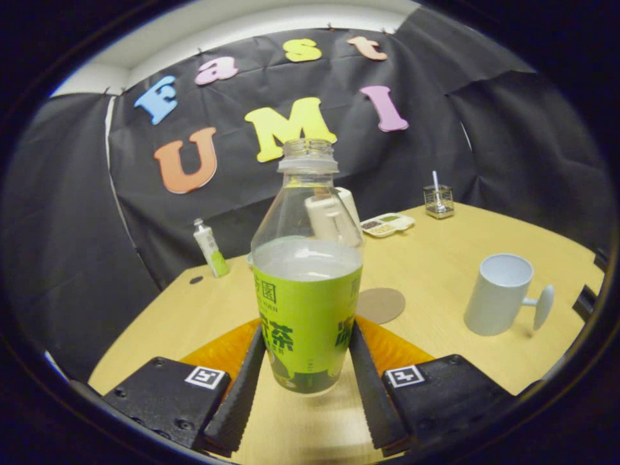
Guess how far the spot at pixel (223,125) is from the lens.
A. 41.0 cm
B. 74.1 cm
B
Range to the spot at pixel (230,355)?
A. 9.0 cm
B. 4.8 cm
A
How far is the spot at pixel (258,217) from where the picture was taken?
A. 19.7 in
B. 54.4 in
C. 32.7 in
C
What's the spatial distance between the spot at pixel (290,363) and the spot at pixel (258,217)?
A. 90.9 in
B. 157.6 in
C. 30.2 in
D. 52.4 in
C
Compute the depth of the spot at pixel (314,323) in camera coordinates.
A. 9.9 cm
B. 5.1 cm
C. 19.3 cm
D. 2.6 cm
A
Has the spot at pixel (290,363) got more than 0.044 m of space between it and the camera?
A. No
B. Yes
B
